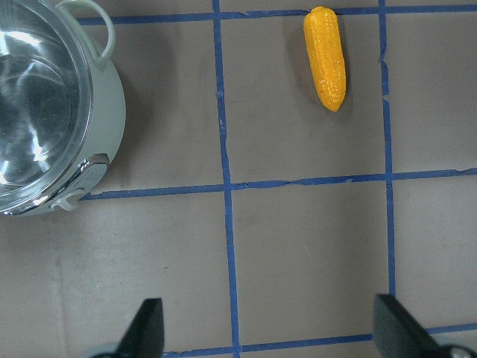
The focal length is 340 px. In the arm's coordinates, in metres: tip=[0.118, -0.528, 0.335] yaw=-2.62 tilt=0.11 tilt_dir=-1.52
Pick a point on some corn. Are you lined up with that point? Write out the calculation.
Corn: pixel (325, 57)
Where the gripper would land: (238, 221)
Offset right in the image ≈ 0.114 m
Offset up in the image ≈ 0.217 m
Image right, in the arm's axes = (cos(yaw), sin(yaw)) = (cos(-2.62), sin(-2.62)) = (-0.867, -0.498)
Image up, in the arm's axes = (-sin(yaw), cos(yaw)) = (0.498, -0.867)
Move = offset right × image right + offset up × image up = 0.114 × (-0.867, -0.498) + 0.217 × (0.498, -0.867) = (0.009, -0.245) m
Target = tip + move = (0.118, -0.528) + (0.009, -0.245) = (0.127, -0.773) m
Length of the move = √(0.009² + (-0.245)²) = 0.245 m
Lined up (within 0.02 m)? 0.245 ≥ 0.02, so no
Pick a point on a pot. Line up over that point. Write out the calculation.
Pot: pixel (105, 111)
Where the gripper would land: (238, 221)
Offset right in the image ≈ -0.146 m
Offset up in the image ≈ 0.135 m
Image right, in the arm's axes = (cos(yaw), sin(yaw)) = (cos(-2.62), sin(-2.62)) = (-0.867, -0.498)
Image up, in the arm's axes = (-sin(yaw), cos(yaw)) = (0.498, -0.867)
Move = offset right × image right + offset up × image up = -0.146 × (-0.867, -0.498) + 0.135 × (0.498, -0.867) = (0.194, -0.044) m
Target = tip + move = (0.118, -0.528) + (0.194, -0.044) = (0.312, -0.572) m
Length of the move = √(0.194² + (-0.044)²) = 0.199 m
Lined up before moving (within 0.02 m)? 0.199 ≥ 0.02, so no
